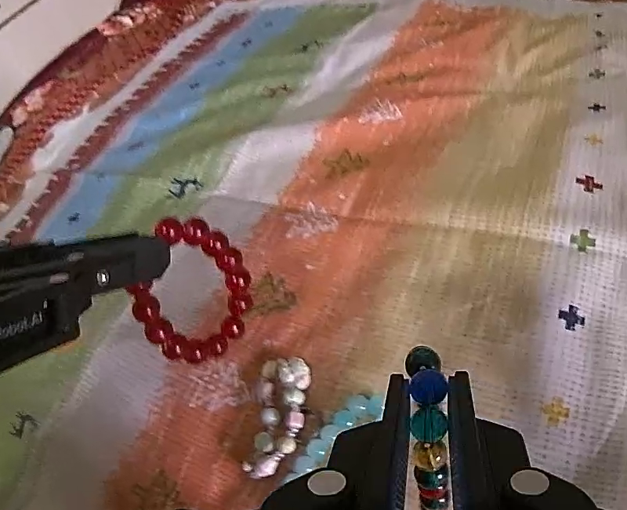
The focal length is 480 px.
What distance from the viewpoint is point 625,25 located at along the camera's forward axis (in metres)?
0.441

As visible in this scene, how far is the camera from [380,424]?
0.096 meters

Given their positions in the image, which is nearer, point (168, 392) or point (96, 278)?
point (96, 278)

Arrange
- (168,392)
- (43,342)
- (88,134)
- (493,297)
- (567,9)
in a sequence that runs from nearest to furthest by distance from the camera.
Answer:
(43,342)
(493,297)
(168,392)
(567,9)
(88,134)

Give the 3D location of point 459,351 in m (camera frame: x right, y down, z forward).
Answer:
(0.079, 0.053, 0.252)

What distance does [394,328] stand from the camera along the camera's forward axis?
0.274 meters

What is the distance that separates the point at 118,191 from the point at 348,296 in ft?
0.948

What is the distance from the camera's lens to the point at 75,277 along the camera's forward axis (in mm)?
143

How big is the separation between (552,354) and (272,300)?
0.177m

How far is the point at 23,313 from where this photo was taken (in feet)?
0.377

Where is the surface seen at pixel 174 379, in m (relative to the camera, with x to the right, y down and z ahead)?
(-0.092, 0.076, 0.293)

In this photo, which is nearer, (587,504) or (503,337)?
(587,504)

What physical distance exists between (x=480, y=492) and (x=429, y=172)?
11.98 inches

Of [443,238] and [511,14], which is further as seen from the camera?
[511,14]

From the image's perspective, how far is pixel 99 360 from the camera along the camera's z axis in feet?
1.050

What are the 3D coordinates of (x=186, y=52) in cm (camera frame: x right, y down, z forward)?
(-20.6, -30.1, 67.5)

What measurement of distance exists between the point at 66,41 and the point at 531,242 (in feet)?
3.421

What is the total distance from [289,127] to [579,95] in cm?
27.0

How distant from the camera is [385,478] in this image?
8.0cm

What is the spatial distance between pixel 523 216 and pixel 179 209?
0.920ft

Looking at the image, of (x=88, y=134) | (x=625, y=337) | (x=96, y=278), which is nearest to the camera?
(x=96, y=278)

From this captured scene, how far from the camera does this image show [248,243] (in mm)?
358

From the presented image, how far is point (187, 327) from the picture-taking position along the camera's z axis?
0.319m
